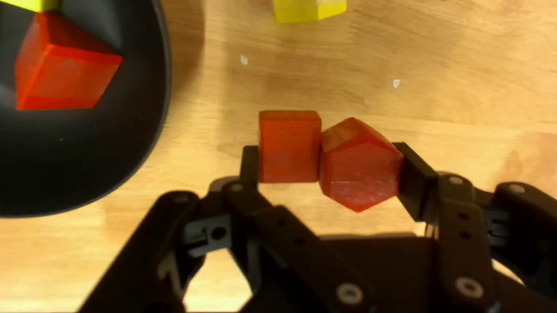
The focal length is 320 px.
Q: How wide is the square-set red block near (x=289, y=147), for grasping purposes? Round it.
A: approx. 3 cm
Q: Which has more distance from the camera: the square-set red block near (x=289, y=147) or the tipped red block near (x=70, y=74)?
A: the tipped red block
